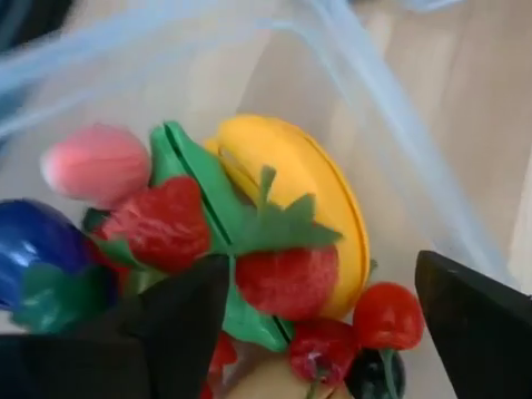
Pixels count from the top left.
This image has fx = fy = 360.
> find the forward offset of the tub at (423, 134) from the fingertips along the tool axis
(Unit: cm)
Along where the gripper points, the separation between its tips and the tub at (423, 134) is 7.4 centimetres.
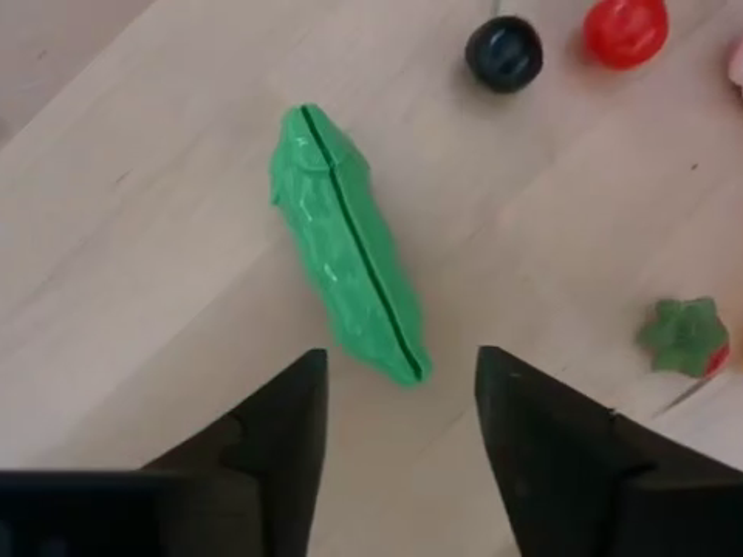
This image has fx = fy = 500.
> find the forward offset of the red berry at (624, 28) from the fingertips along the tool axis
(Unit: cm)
Along where the gripper points, the separation between its tips and the red berry at (624, 28) is 8.3 centimetres.
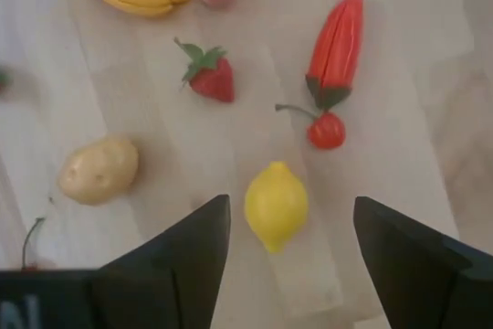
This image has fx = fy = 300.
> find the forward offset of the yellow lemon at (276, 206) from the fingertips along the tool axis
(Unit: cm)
Along where the gripper points, the separation between its tips and the yellow lemon at (276, 206) is 6.9 centimetres.
